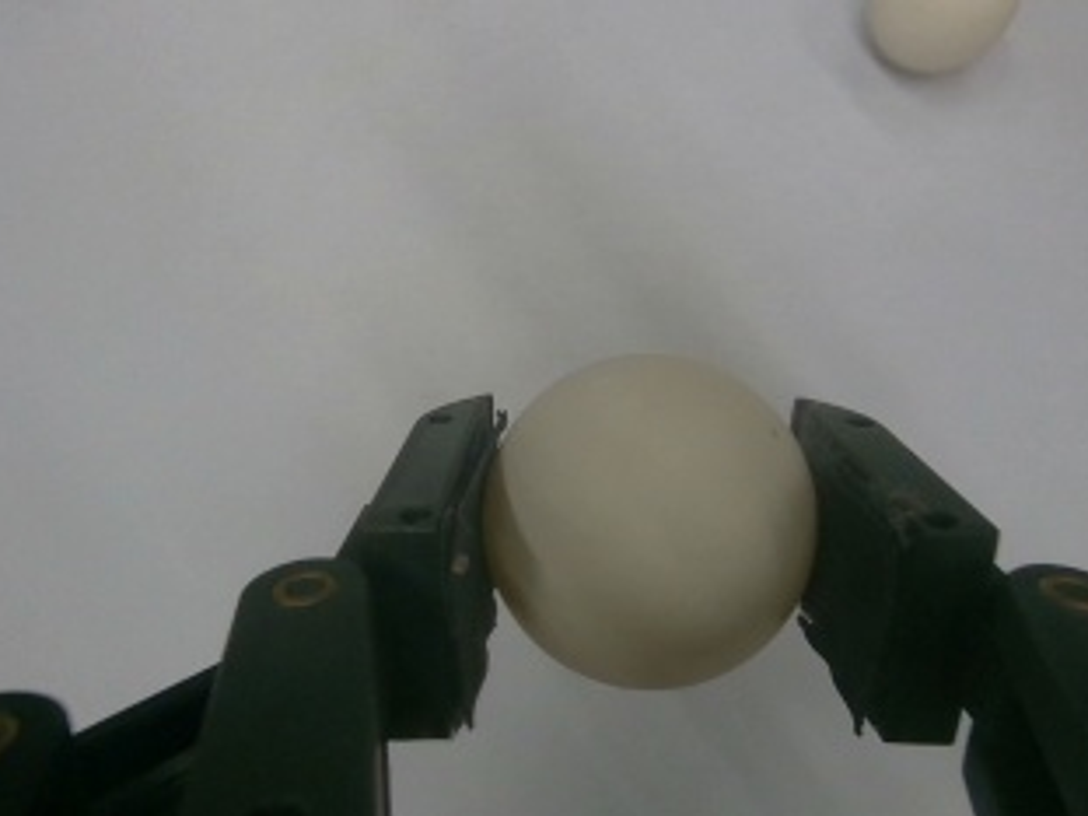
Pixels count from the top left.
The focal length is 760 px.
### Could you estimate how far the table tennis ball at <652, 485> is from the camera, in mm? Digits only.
83

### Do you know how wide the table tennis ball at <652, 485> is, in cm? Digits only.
3.7

